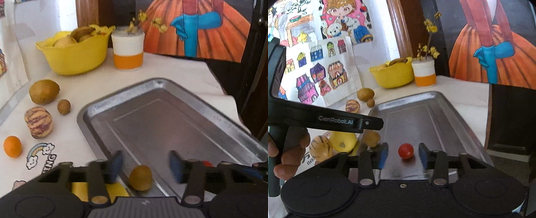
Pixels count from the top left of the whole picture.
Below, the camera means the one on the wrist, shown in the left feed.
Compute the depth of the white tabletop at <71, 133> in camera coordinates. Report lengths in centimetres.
23.5 cm from the camera.

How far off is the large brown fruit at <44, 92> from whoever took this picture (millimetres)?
It's roughly 270 mm from the lens.

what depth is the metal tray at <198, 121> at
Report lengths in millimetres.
Around 242 mm.

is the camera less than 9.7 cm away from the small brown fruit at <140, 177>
No

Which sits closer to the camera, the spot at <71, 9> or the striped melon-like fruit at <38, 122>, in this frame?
the striped melon-like fruit at <38, 122>

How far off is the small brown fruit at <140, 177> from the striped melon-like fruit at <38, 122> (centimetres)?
Looks like 16.4 cm.

